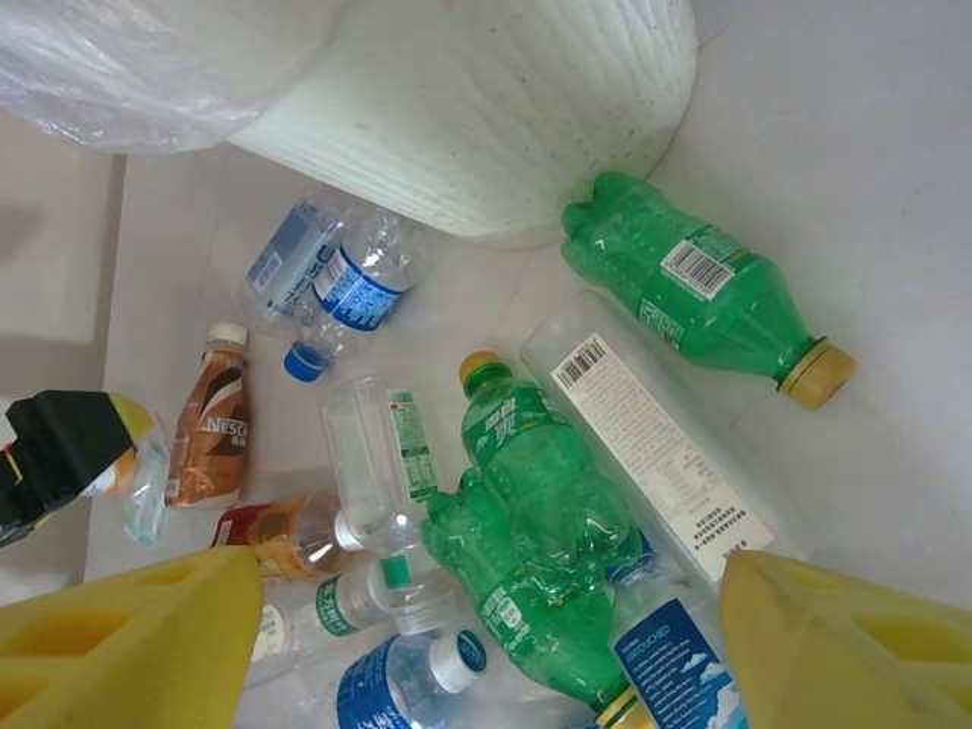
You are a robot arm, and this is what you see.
How far ahead of the fingertips is the dented green bottle near (532, 486), measured along the gripper's pointing direction (centimetres)?
approximately 16.4 cm

Horizontal alignment with the dented green bottle near (532, 486) requires moving which way, left or right?
right

sideways offset the bin near (501, 107) vs gripper
Report lengths in centimetres.
0.5 cm to the right

Quick check: fingertips to the bin near (501, 107), along the approach axis, how far (centimetres)?
approximately 20.3 cm

